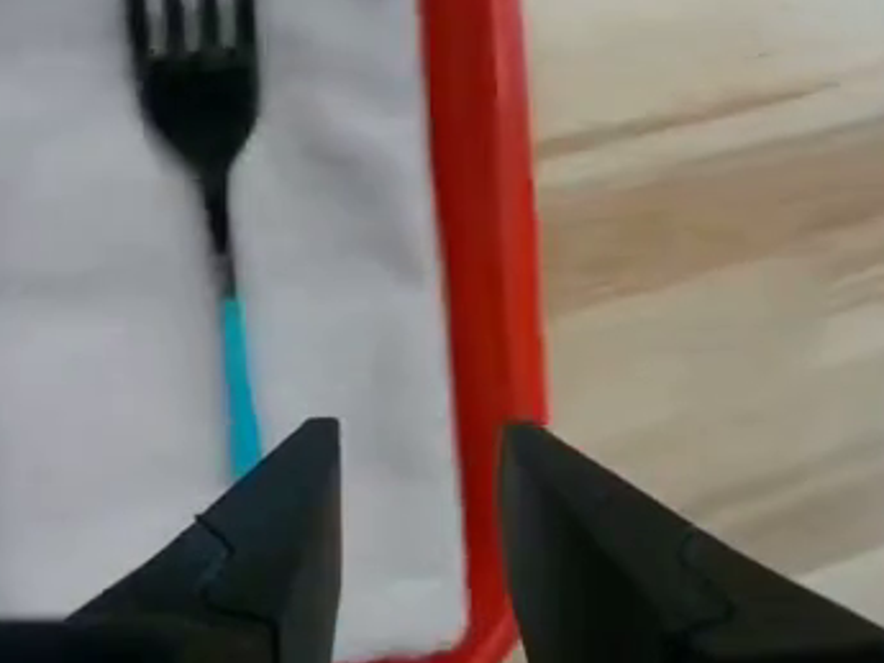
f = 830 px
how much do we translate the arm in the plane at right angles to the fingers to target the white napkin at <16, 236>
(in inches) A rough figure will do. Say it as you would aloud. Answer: three inches left; zero inches up
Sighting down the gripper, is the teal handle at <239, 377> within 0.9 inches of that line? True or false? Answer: false
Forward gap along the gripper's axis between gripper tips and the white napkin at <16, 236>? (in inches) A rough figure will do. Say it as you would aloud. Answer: three inches
